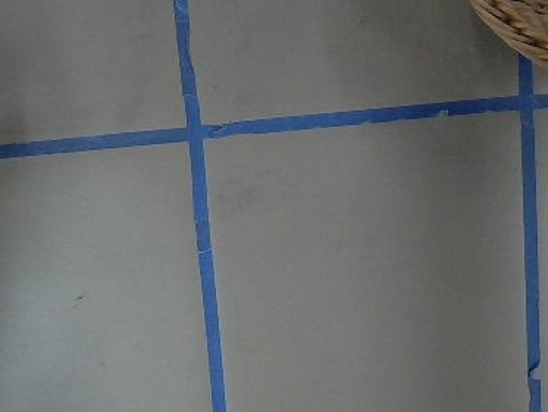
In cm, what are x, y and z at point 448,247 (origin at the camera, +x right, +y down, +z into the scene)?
(12.6, 3.1, 50.6)

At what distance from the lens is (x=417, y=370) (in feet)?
1.676

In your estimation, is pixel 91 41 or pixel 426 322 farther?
pixel 426 322

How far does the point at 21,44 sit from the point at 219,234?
0.189m

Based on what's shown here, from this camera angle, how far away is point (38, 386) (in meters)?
0.483

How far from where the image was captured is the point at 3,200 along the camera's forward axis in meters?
0.471

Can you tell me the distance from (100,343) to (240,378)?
0.347ft

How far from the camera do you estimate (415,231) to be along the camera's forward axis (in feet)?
1.650

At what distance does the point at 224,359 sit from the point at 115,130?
18.3cm

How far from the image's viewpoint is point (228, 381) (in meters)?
0.497

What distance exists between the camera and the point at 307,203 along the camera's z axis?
0.494m

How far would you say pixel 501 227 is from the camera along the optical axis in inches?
20.05

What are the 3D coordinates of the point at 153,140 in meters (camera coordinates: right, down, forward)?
(-0.085, -0.046, 0.479)

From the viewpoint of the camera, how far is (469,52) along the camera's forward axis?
0.498 m

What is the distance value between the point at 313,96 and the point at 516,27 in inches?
5.30

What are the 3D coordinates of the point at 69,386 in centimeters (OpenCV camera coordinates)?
(-15.0, 13.2, 48.5)

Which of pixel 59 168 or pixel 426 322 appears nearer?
pixel 59 168

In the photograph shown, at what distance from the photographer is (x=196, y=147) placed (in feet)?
1.584

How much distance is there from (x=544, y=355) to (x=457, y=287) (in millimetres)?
85

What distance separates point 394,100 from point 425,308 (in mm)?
152
